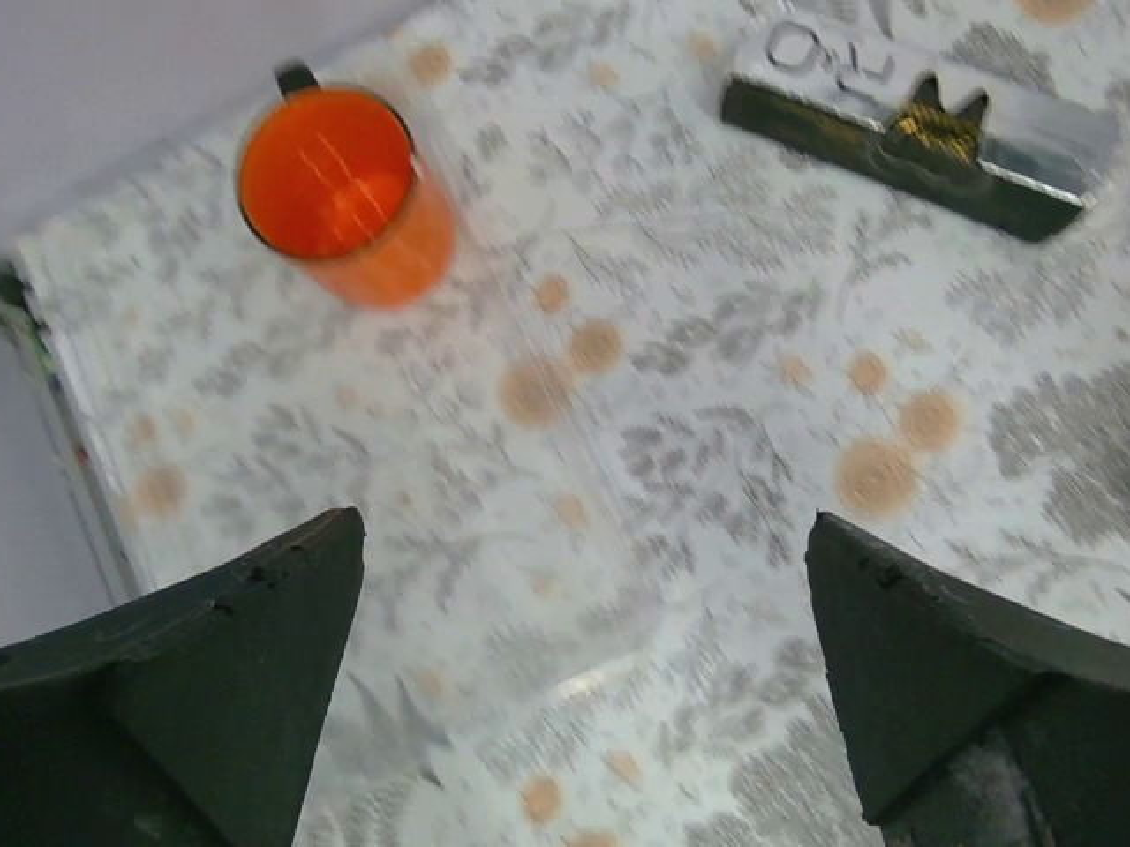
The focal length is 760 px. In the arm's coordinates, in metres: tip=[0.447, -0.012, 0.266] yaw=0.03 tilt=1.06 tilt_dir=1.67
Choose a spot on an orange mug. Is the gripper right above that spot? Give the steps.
Orange mug: at (345, 203)
Spot straight below the gripper: (645, 557)
Gap right in the image ≈ -0.167 m
Gap up in the image ≈ 0.199 m
Image right, in the arm's axes = (cos(yaw), sin(yaw)) = (cos(0.03), sin(0.03)) = (1.000, 0.030)
Image up, in the arm's axes = (-sin(yaw), cos(yaw)) = (-0.030, 1.000)
Move = gap right * image right + gap up * image up = -0.167 * (1.000, 0.030) + 0.199 * (-0.030, 1.000) = (-0.173, 0.194) m
New position = tip + move = (0.447, -0.012) + (-0.173, 0.194) = (0.274, 0.182) m
Length of the move = sqrt((-0.173)^2 + 0.194^2) = 0.260 m
Lined up (within 0.02 m)? 0.260 >= 0.02, so no
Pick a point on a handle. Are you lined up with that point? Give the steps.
Handle: at (292, 74)
Spot straight below the gripper: (645, 557)
Gap right in the image ≈ -0.177 m
Gap up in the image ≈ 0.246 m
Image right, in the arm's axes = (cos(yaw), sin(yaw)) = (cos(0.03), sin(0.03)) = (1.000, 0.030)
Image up, in the arm's axes = (-sin(yaw), cos(yaw)) = (-0.030, 1.000)
Move = gap right * image right + gap up * image up = -0.177 * (1.000, 0.030) + 0.246 * (-0.030, 1.000) = (-0.184, 0.241) m
New position = tip + move = (0.447, -0.012) + (-0.184, 0.241) = (0.263, 0.229) m
Length of the move = sqrt((-0.184)^2 + 0.241^2) = 0.303 m
Lined up (within 0.02 m)? 0.303 >= 0.02, so no
